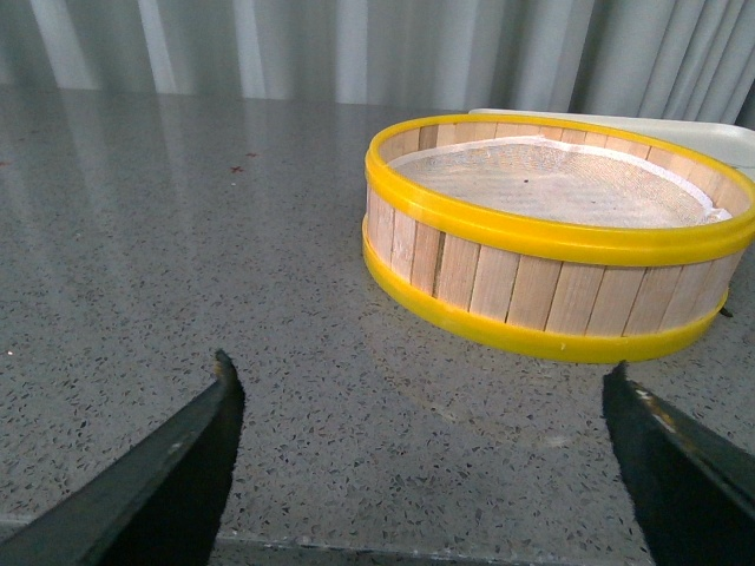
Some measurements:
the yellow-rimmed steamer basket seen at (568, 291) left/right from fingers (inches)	right by 3
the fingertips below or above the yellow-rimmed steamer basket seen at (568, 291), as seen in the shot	below
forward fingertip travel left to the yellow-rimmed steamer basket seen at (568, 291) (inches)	4
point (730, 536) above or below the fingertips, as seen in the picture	below
